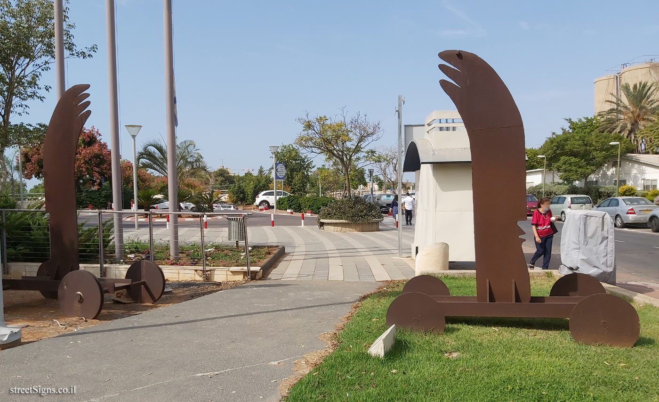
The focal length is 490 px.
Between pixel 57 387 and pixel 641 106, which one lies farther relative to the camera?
pixel 641 106

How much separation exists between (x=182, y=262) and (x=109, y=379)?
19.3ft

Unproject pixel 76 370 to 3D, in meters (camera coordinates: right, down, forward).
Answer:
(-2.24, 1.49, 4.34)

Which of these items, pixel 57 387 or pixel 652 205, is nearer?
pixel 57 387

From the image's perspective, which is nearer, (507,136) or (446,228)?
(507,136)

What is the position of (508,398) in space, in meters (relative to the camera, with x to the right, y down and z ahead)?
(1.26, 1.40, 3.47)

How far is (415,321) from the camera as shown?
5059mm

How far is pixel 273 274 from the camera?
391 inches

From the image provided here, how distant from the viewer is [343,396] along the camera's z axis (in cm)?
360

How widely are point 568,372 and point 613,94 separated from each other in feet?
205

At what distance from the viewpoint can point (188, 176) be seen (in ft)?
118

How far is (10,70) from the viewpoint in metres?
14.1

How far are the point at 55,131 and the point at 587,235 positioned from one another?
824 centimetres

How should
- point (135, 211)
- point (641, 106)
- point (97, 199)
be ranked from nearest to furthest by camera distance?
point (135, 211), point (97, 199), point (641, 106)

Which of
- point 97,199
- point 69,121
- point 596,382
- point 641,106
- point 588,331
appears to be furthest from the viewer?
point 641,106

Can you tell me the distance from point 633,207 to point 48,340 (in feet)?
79.3

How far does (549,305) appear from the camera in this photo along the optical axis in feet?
16.2

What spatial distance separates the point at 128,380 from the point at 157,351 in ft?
2.59

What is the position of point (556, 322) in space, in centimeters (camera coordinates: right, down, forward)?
(260, 139, 564)

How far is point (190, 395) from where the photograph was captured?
12.4 ft

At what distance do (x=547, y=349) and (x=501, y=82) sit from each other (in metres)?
2.71

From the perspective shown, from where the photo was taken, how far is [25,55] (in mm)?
14133

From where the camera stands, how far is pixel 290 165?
5378 centimetres
